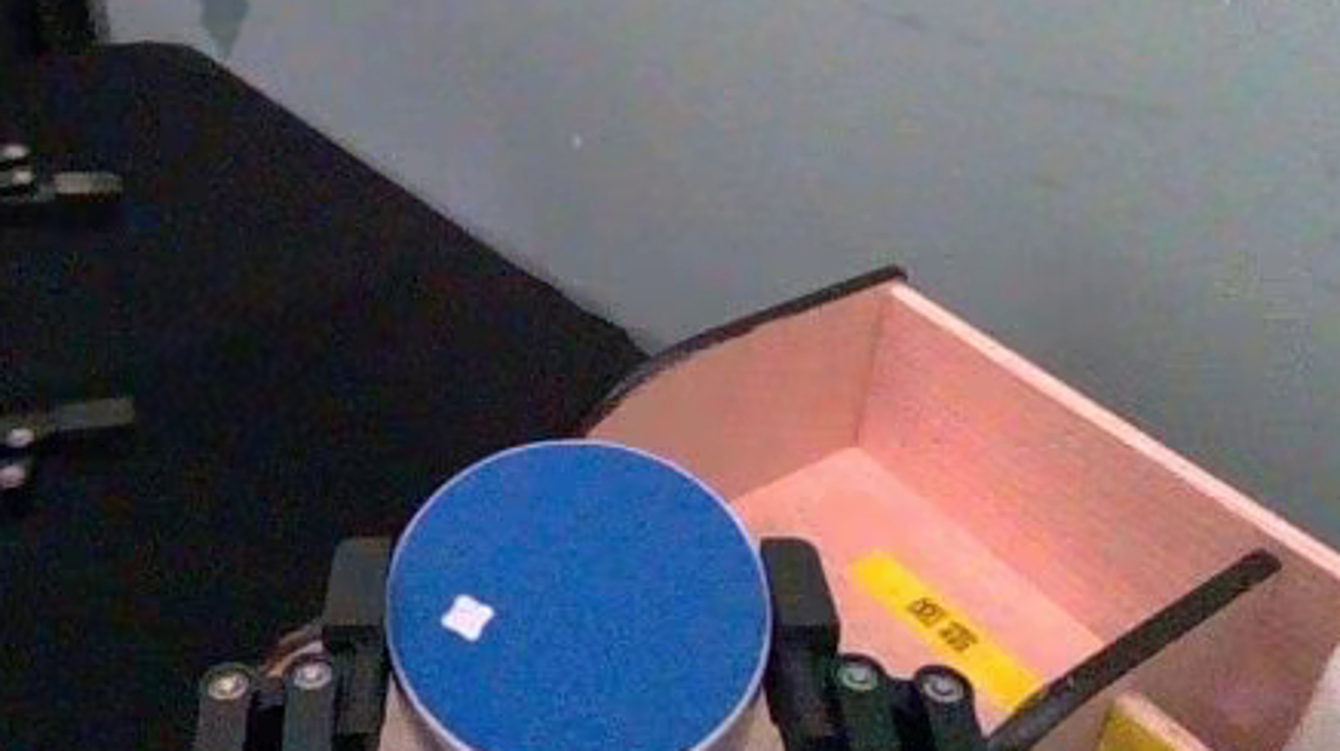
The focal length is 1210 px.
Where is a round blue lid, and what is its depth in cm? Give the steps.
Position in the image: (578, 617)
Edge pixels: (387, 613), (768, 613)
Apparent size = 768 − 387 = 381 px
Real size ≈ 4.6 cm
Distance from the camera = focal length × real size / apparent size = 1210 × 4.6 / 381 = 14.6 cm
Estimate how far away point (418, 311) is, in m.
0.547
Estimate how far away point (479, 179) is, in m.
0.601
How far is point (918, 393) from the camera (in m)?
0.315
